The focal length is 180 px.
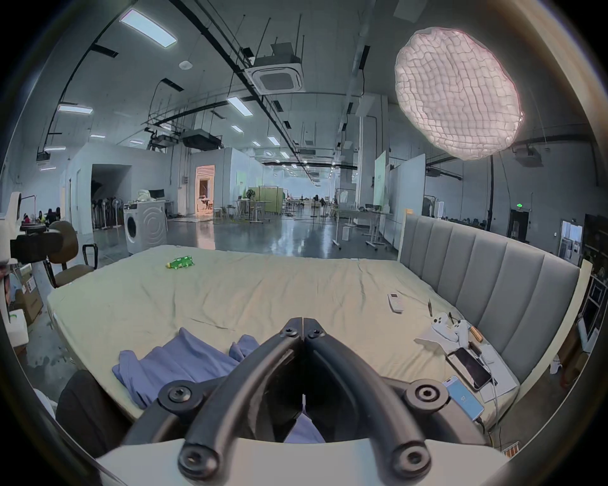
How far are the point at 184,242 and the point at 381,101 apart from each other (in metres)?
7.743

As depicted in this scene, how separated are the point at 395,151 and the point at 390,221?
444.9 cm

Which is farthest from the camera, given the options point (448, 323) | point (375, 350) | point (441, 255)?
point (441, 255)

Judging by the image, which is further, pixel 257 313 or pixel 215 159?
pixel 215 159

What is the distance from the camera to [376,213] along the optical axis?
3347mm

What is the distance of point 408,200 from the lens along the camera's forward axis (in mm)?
2863

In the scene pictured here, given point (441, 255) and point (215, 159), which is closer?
point (441, 255)

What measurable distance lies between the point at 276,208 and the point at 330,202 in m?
2.237

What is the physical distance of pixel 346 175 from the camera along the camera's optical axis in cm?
714.4

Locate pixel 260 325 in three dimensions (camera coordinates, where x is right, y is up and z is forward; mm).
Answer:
(-139, -262, 521)

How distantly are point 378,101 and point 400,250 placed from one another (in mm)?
6813

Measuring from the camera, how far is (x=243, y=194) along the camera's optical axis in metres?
7.258

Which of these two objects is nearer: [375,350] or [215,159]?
[375,350]

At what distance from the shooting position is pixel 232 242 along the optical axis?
3518mm

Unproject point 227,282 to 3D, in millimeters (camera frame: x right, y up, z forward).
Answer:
(-360, -183, 778)

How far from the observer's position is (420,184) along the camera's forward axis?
2361 mm

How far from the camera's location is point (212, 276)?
2.682ft

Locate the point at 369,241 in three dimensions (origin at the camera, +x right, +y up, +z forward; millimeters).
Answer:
(1549, 38, 4075)

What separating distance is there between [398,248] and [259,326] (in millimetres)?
3389

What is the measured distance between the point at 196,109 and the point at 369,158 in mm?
5966

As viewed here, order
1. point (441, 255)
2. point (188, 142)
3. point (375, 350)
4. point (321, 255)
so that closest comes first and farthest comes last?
point (375, 350) < point (441, 255) < point (321, 255) < point (188, 142)

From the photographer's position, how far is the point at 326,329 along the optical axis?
524mm

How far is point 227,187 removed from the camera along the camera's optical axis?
6733 millimetres
